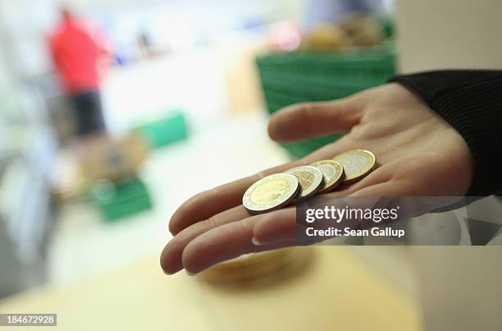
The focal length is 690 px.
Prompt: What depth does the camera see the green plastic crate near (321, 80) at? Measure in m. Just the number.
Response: 2.47

